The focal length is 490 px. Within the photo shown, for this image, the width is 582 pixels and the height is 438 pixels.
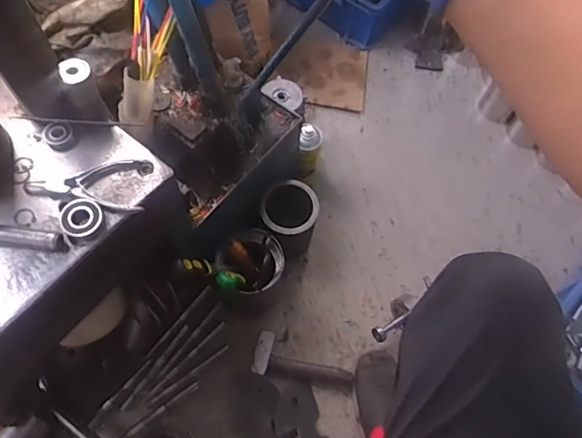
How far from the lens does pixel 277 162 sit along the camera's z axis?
36.11 inches

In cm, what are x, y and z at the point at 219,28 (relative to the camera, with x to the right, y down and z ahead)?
(-16.0, -42.6, 109.5)

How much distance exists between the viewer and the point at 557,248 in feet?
3.407

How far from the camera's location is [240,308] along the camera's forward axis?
96.1cm

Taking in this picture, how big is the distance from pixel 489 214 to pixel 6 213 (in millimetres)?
947

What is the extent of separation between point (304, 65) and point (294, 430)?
87.8cm

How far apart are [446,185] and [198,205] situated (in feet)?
2.026

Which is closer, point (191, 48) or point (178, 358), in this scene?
point (191, 48)

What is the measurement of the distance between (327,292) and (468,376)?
51.1cm

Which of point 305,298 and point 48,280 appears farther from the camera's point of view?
point 305,298

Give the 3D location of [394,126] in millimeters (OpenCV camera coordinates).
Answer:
(260, -232, 1226)

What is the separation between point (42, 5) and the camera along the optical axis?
2.898 ft

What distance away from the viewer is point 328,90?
1.232 meters

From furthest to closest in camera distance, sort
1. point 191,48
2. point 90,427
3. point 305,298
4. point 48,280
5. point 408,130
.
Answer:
point 408,130 → point 305,298 → point 90,427 → point 191,48 → point 48,280

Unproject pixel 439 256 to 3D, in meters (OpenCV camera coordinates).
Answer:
(0.321, 0.081, 1.057)

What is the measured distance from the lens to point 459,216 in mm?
1106

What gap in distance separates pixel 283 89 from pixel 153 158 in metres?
0.498

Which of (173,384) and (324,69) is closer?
(173,384)

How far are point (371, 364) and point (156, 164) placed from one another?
0.558 meters

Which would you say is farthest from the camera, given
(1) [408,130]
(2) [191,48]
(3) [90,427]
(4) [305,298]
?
(1) [408,130]

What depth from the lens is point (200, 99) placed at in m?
0.740

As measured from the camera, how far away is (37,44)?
52.7 cm

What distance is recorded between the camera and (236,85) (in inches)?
30.49
